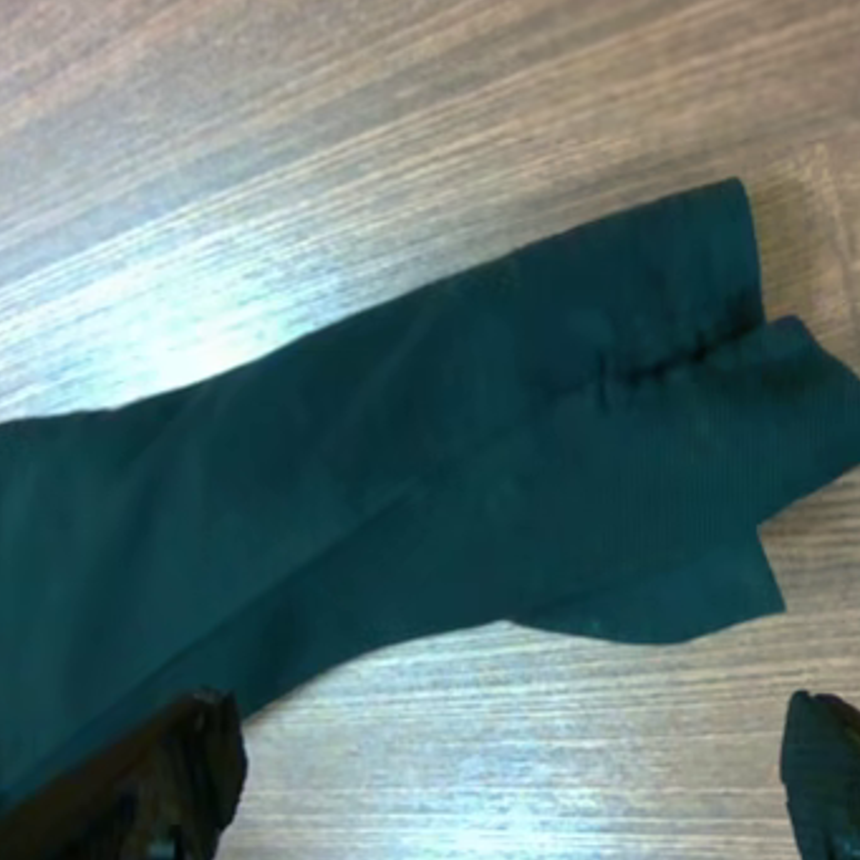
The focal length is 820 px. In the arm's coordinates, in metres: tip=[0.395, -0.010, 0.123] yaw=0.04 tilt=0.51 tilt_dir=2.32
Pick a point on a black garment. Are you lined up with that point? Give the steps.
Black garment: at (515, 452)
Where the gripper would land: (678, 543)
Offset right in the image ~ -0.045 m
Offset up in the image ~ 0.022 m
Image right, in the arm's axes = (cos(yaw), sin(yaw)) = (cos(0.04), sin(0.04)) = (0.999, 0.040)
Image up, in the arm's axes = (-sin(yaw), cos(yaw)) = (-0.040, 0.999)
Move = offset right * image right + offset up * image up = -0.045 * (0.999, 0.040) + 0.022 * (-0.040, 0.999) = (-0.046, 0.020) m
Goal = tip + move = (0.395, -0.010) + (-0.046, 0.020) = (0.349, 0.010) m
Length of the move = sqrt((-0.046)**2 + 0.020**2) = 0.050 m
Lined up (within 0.02 m)? 0.050 >= 0.02, so no
